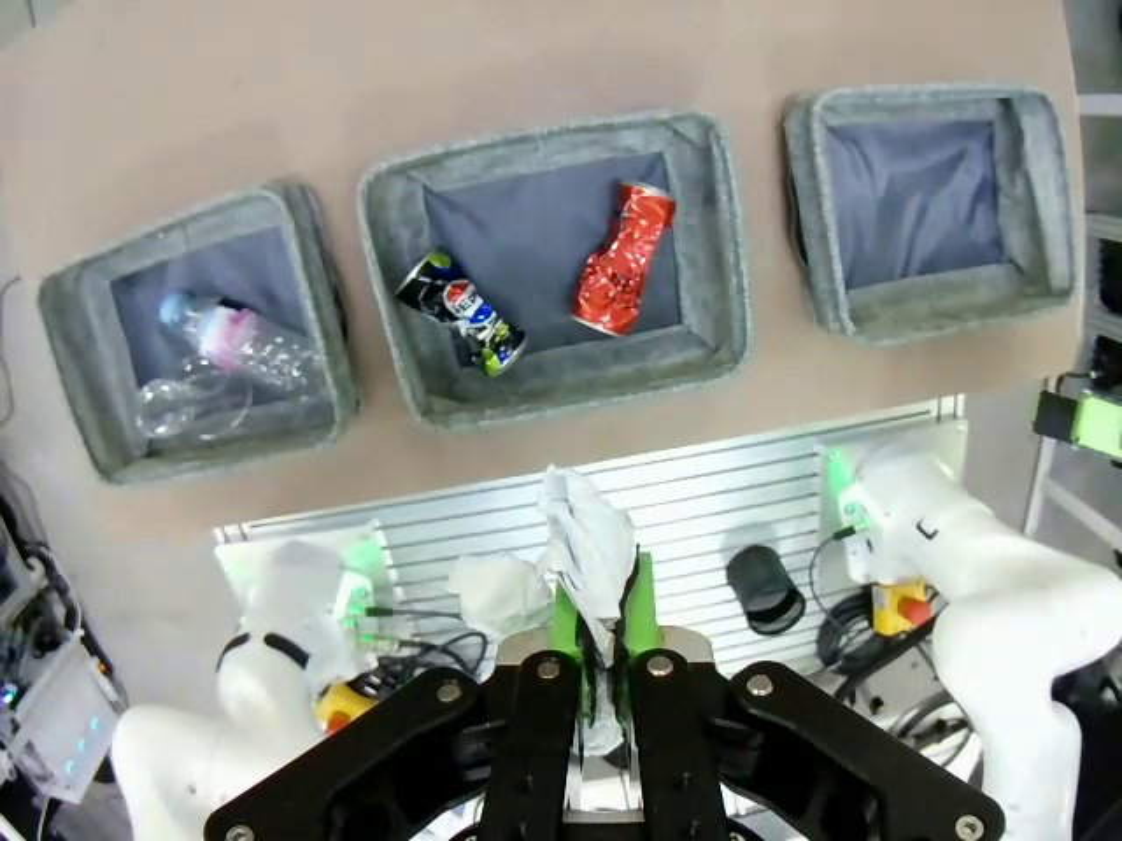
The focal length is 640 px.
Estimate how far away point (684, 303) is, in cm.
55.5
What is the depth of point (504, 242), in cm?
52.7
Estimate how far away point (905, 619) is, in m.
0.811
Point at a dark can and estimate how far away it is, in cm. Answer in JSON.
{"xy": [460, 310], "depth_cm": 50.5}
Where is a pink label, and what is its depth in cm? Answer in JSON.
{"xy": [218, 328], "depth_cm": 49.2}
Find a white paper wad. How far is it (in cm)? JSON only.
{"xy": [581, 533], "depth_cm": 13.1}
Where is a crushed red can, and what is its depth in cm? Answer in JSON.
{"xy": [623, 256], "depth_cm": 49.7}
